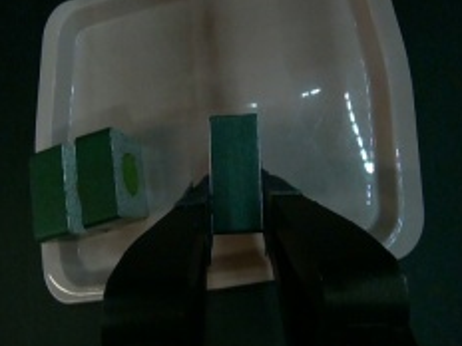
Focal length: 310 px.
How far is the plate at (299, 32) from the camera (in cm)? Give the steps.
Real span ≈ 22.9 cm
Edges: (36, 138), (411, 84)
Apparent span = √((411 − 36)² + (138 − 84)²) = 379 px
Distance from the camera = focal length × real span / apparent span = 310 × 22.9 / 379 = 18.7 cm
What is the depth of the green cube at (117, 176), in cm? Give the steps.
Real span ≈ 3.6 cm
Edges: (79, 181), (142, 173)
Apparent span = √((142 − 79)² + (181 − 173)²) = 64 px
Distance from the camera = focal length × real span / apparent span = 310 × 3.6 / 64 = 17.4 cm
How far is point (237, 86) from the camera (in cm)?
19.4
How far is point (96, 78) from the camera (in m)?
0.214
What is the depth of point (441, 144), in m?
0.171
